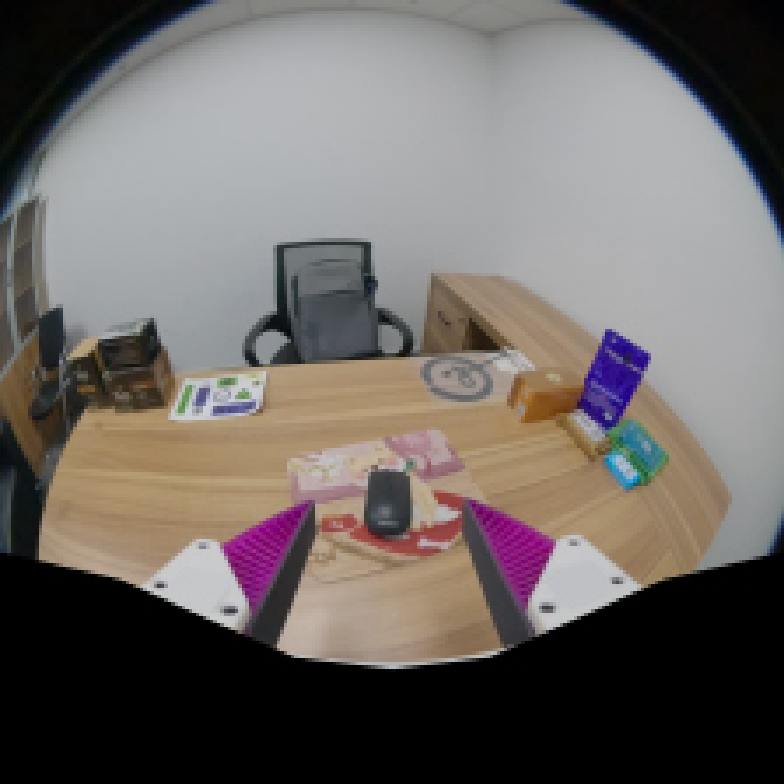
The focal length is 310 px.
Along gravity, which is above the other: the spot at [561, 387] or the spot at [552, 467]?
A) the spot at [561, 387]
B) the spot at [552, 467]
A
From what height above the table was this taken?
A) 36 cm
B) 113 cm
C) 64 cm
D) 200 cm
A
